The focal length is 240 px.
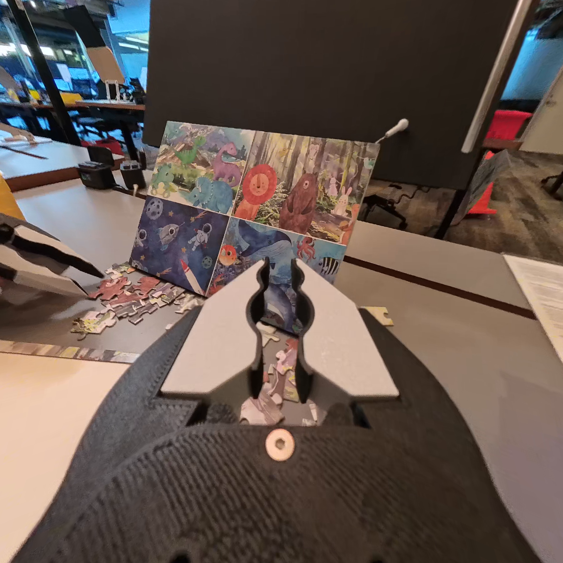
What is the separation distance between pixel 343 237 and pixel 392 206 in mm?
2221

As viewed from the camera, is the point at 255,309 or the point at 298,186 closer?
the point at 255,309

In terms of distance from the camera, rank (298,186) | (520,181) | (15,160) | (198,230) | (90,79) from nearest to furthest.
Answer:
(298,186) < (198,230) < (15,160) < (520,181) < (90,79)

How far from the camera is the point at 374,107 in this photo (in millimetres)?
263

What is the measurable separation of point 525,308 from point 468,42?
0.321m

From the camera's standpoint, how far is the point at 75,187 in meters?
0.637

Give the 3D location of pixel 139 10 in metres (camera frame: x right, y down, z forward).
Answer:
(-2.982, -5.672, 4.947)

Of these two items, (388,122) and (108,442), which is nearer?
(108,442)

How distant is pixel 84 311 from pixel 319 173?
330mm

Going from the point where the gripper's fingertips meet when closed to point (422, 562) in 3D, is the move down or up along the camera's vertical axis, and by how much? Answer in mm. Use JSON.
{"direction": "down", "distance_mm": 58}

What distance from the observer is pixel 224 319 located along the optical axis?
0.088 meters

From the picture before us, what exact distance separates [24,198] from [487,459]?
0.926 m

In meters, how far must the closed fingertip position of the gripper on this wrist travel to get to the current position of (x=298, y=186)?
0.158

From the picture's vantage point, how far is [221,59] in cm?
31.7

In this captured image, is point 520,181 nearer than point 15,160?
No

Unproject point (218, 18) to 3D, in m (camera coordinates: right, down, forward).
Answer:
(-0.082, -0.344, 0.309)

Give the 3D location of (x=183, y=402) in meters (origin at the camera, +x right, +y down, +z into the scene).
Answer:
(-0.026, 0.032, 0.062)

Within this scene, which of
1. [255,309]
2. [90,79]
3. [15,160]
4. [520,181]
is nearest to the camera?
[255,309]

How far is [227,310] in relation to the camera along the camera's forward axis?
92mm

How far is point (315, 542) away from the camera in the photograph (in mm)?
38

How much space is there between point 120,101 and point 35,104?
1.784m

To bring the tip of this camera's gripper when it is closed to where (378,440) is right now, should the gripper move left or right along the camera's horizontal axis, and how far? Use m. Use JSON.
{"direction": "right", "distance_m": 0.021}

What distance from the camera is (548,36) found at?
159.28 inches

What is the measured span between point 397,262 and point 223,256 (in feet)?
0.954

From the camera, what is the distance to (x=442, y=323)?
29.7 cm

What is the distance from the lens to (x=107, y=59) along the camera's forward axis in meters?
2.100

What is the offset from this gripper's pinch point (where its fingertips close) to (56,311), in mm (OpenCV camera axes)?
(-279, 52, 141)
